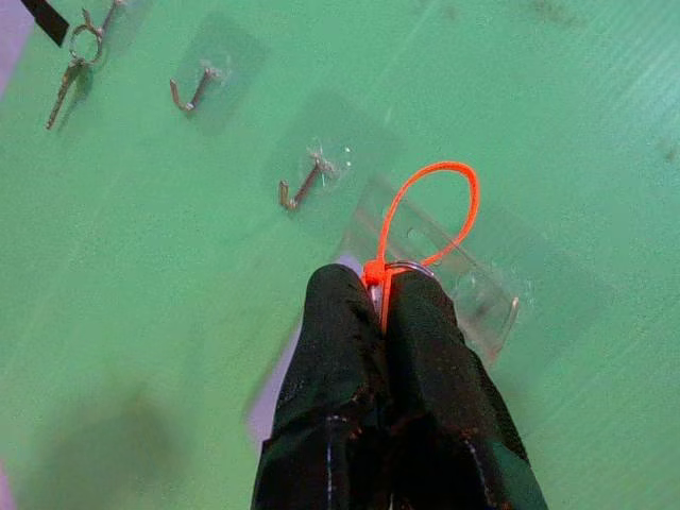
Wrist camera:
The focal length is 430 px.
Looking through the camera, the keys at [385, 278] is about 9.3 cm away.
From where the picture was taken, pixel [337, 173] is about 16.9 cm away.
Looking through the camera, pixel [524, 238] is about 13.5 cm away.
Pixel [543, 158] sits 13.5 cm from the camera.
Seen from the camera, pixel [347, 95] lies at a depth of 16.8 cm.
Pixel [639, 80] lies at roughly 12.4 cm from the camera.
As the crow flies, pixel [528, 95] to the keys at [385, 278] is 8.8 cm.
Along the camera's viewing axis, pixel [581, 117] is 13.0 cm out.
